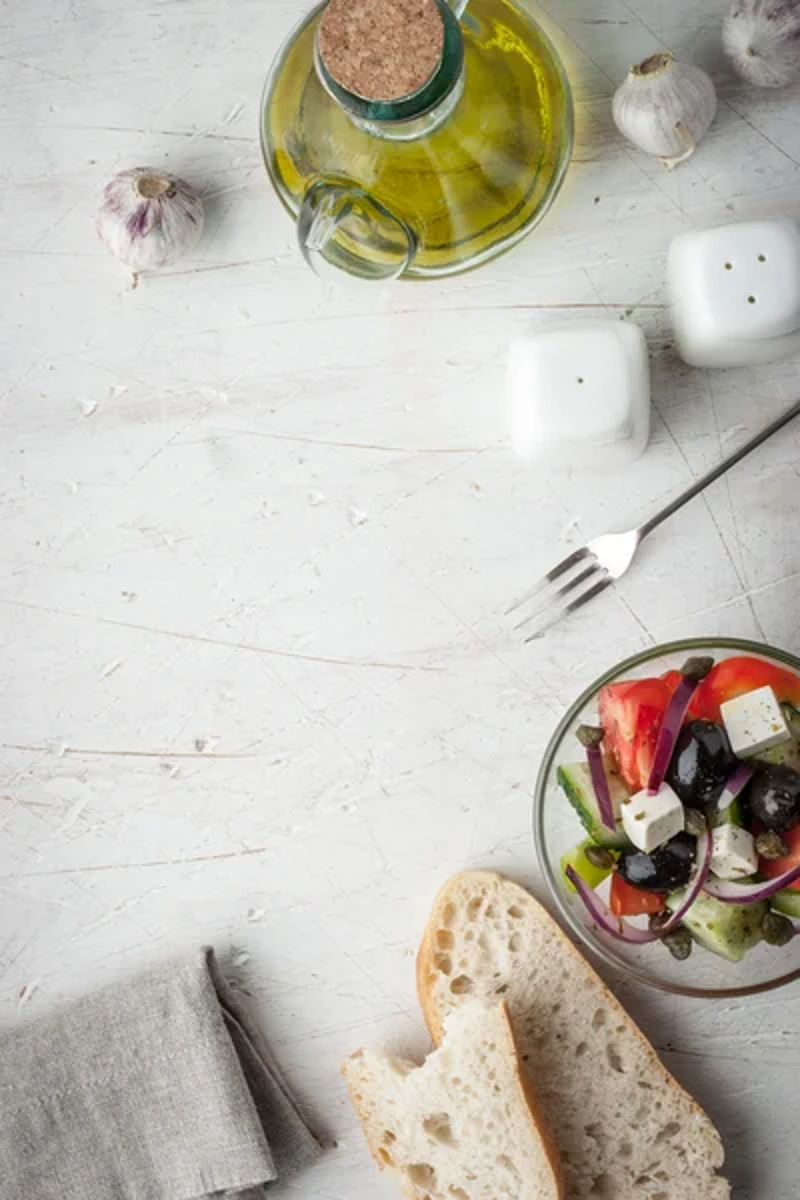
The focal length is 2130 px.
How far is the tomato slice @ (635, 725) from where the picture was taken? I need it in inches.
27.2

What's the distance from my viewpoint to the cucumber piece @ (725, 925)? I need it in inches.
27.3

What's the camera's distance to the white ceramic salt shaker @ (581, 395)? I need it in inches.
28.5

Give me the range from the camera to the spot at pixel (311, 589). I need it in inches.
30.4

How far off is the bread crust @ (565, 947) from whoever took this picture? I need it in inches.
29.7

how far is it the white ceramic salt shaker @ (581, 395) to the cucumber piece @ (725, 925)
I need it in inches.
7.2

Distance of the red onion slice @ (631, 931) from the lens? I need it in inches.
28.3

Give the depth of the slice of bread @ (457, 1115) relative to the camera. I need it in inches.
29.5

